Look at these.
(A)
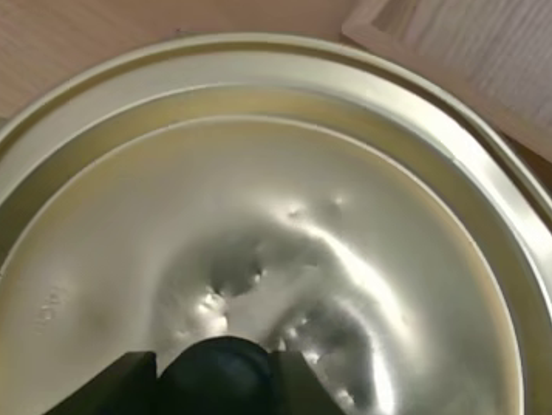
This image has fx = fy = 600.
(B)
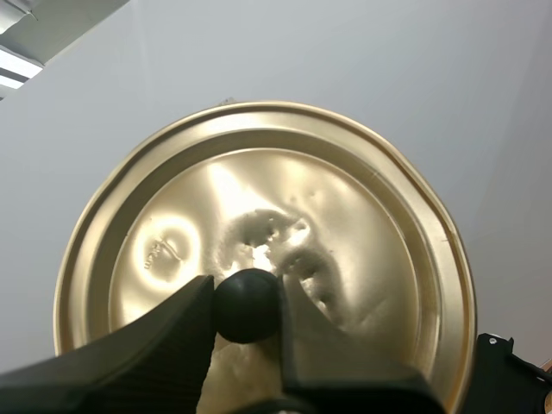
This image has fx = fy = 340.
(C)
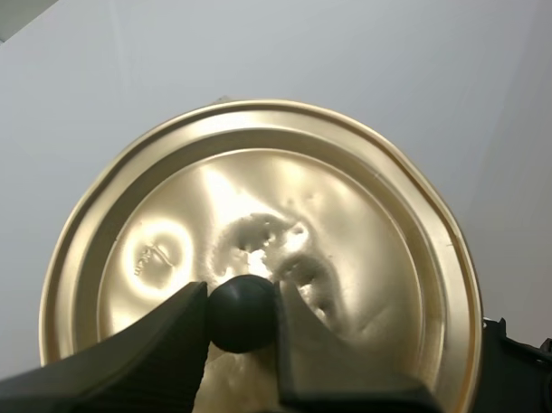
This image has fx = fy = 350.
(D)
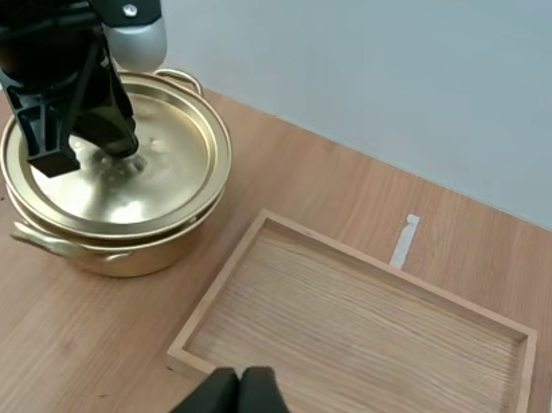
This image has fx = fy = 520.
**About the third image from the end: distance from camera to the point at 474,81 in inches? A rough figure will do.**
about 17 in

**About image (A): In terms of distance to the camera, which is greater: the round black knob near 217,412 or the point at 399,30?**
the point at 399,30

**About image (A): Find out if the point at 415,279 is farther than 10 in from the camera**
no

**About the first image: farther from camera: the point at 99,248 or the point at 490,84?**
the point at 490,84

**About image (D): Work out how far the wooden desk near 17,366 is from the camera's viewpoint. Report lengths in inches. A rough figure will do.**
about 15 in

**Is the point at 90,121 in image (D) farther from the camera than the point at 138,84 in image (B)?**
no

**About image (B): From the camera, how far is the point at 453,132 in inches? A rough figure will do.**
about 18 in

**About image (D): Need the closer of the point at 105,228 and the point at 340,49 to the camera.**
the point at 105,228

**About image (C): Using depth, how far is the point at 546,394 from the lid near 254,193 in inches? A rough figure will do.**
about 11 in

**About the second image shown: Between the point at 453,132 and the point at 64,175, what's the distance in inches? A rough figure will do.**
about 20 in

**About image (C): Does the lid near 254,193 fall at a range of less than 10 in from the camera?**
yes

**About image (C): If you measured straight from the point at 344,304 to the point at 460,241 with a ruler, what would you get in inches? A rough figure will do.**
about 2 in

